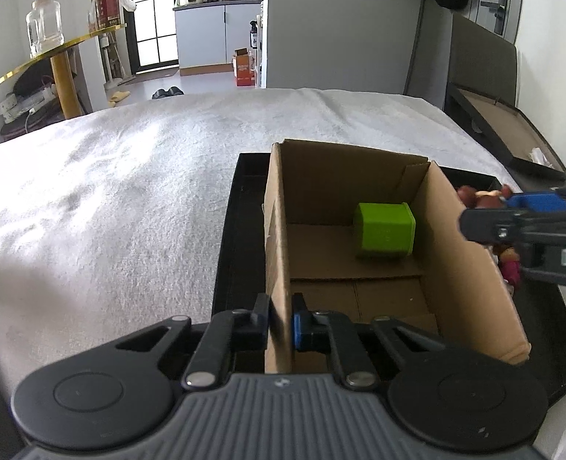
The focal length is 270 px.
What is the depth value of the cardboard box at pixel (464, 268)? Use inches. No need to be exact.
6 in
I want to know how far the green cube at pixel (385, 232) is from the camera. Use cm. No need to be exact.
21 cm
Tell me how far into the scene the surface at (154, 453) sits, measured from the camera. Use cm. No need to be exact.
3 cm
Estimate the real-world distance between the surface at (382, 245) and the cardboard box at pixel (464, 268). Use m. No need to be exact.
0.07 m
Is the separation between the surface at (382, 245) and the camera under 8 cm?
no
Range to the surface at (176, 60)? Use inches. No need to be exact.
92 in
